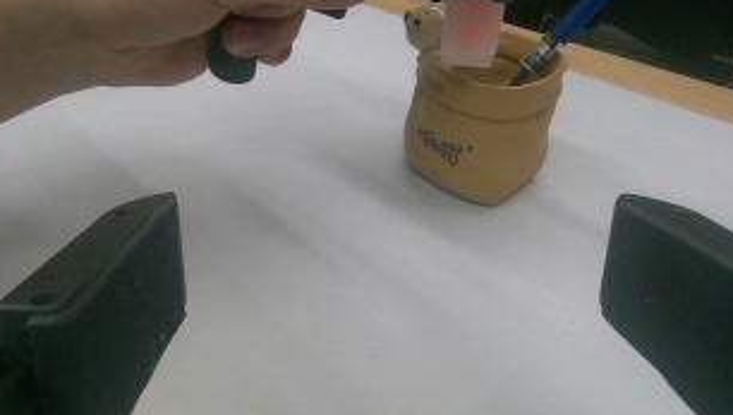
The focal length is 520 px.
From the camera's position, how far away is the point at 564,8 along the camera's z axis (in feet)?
6.254

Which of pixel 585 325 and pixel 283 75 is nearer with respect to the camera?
pixel 585 325

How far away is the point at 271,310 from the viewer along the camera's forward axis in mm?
247

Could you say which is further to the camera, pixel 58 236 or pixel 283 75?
pixel 283 75

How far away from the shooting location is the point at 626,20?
5.973 feet

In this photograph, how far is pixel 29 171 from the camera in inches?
12.90

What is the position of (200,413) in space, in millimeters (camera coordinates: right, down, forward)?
(-67, 82, 207)

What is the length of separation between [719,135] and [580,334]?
0.708ft

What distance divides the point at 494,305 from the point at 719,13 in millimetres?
1712

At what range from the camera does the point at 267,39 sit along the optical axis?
23.3 cm

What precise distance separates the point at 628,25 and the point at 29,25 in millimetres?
2007

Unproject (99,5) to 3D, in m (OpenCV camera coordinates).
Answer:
(-0.101, -0.076, 0.187)

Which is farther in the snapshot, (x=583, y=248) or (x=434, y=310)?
(x=583, y=248)

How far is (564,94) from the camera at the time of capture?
405 mm

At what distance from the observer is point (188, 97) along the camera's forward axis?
15.94 inches

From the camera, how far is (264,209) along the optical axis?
0.992 feet

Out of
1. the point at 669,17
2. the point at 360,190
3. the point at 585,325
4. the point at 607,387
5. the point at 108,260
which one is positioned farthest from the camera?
the point at 669,17

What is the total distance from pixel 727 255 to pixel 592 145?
0.298 metres

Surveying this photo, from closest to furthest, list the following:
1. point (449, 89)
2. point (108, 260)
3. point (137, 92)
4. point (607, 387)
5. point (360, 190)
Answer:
point (108, 260) → point (607, 387) → point (449, 89) → point (360, 190) → point (137, 92)

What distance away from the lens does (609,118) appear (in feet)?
1.241

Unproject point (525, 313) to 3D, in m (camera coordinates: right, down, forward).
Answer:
(0.073, 0.049, 0.248)

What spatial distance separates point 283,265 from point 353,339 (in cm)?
5.8

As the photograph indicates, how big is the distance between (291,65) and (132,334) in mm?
400
